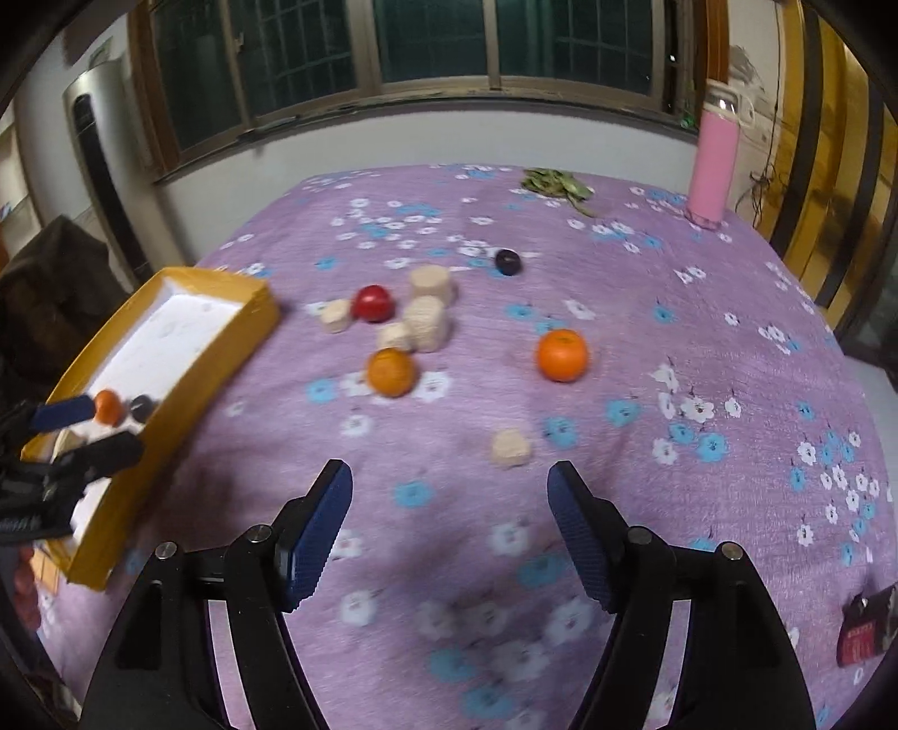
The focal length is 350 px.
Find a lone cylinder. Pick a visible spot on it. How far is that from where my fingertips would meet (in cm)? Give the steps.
Where the fingertips would meet: pixel (449, 469), depth: about 12.9 cm
Lone cylinder: pixel (511, 448), depth: about 18.0 cm
Ahead = object depth - fingertip depth = 18.0 - 12.9 = 5.1 cm
Right of the fingertips: about 3.4 cm
Down from the fingertips: about 0.3 cm
Total distance = sqrt(ahead^2 + right^2 + down^2) = sqrt(5.1^2 + 3.4^2 + 0.3^2) = 6.1 cm
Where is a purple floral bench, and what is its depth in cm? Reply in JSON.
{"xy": [730, 315], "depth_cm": 25.5}
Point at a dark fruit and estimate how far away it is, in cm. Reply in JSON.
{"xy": [508, 261], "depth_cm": 29.4}
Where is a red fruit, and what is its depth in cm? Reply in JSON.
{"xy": [372, 304], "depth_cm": 25.9}
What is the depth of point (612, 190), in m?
0.46
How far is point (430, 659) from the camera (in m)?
0.12
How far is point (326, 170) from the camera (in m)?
1.17
